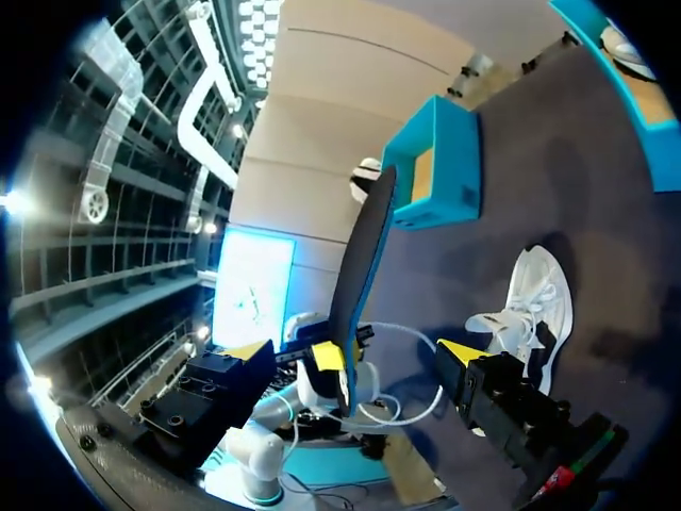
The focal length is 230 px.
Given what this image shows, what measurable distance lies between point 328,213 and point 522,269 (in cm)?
188.6

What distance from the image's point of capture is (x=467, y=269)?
47.0 cm

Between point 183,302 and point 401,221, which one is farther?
point 183,302

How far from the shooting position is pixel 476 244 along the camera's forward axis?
1.486 ft

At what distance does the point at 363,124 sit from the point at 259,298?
1968 mm

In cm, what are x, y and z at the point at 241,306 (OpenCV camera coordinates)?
(-97.2, 37.4, 170.3)

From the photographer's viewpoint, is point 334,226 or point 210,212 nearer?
point 334,226

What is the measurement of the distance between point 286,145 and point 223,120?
4433 millimetres

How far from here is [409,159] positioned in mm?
791

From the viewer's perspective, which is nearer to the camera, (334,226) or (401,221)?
(401,221)

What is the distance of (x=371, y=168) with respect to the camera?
1.71 meters

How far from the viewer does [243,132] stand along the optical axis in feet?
14.56

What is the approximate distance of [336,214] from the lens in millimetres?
2045

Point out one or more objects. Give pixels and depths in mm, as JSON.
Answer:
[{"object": "shoe", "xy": [532, 303], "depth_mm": 218}, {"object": "insole", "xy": [364, 250], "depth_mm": 182}]

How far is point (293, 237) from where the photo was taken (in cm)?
196.3

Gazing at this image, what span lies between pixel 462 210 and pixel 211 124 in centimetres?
615.9

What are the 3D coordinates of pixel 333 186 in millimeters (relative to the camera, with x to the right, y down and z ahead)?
(-206, -702, 2007)

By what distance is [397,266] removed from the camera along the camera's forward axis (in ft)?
2.77
